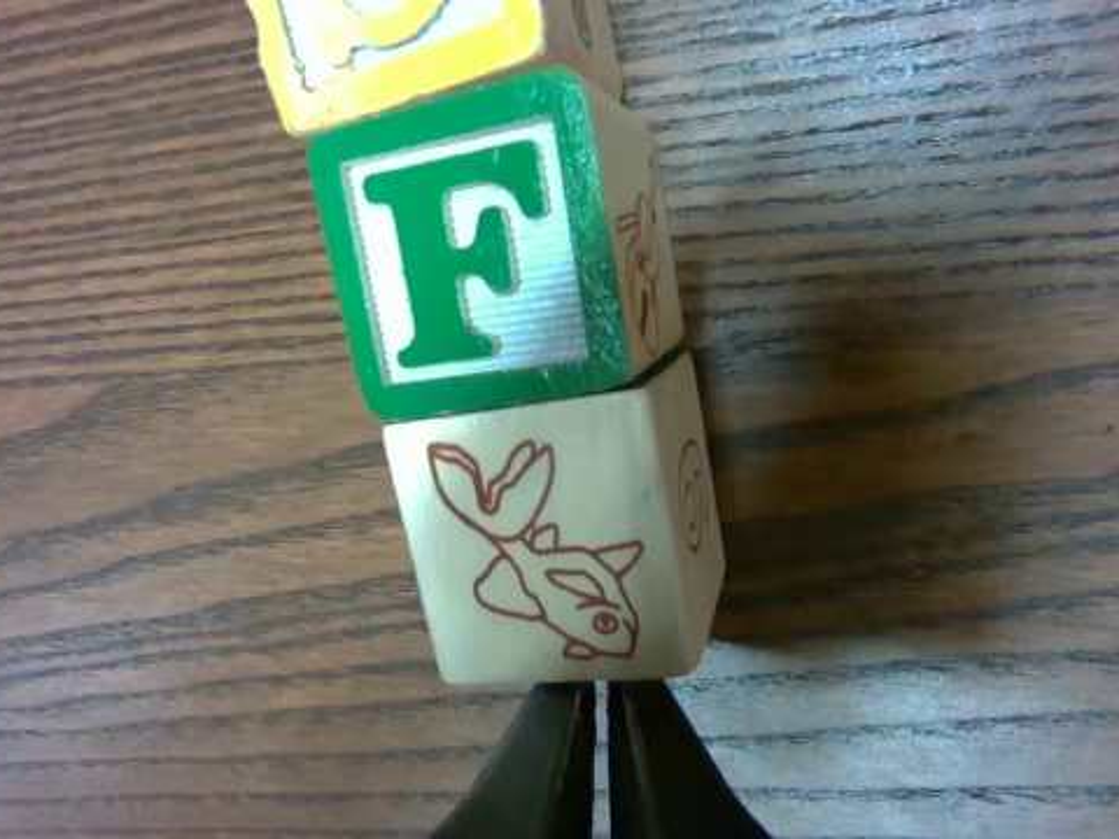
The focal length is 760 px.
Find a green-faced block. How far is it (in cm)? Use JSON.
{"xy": [493, 208], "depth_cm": 7.1}
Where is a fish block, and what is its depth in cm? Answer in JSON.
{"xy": [553, 490], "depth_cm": 7.6}
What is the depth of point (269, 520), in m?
0.125
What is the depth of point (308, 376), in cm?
11.7
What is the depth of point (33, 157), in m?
0.122
